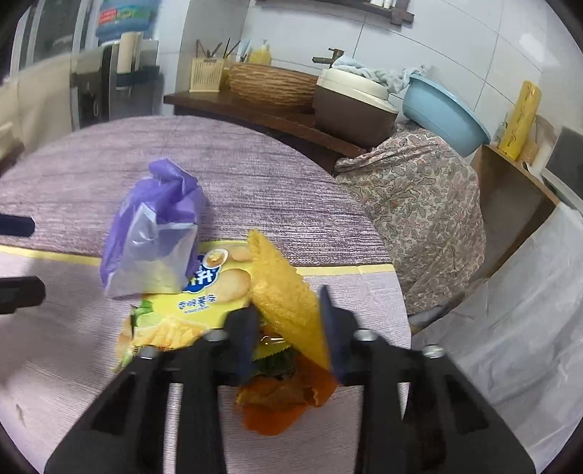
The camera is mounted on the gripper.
Seen from the camera, the yellow crisp packet at x=192, y=306 lies at a depth of 138 millimeters.
Of the pair the purple bag at x=155, y=239 and the point at x=411, y=374, the one farther out is the purple bag at x=155, y=239.
Straight-line distance, the point at x=264, y=373 to the corn cob at x=282, y=291: 52 millimeters.
Between the yellow crisp packet at x=192, y=306 and the point at x=219, y=271, the distance is 34 millimeters.
The corn cob at x=282, y=291 is at a depth of 107 millimeters.
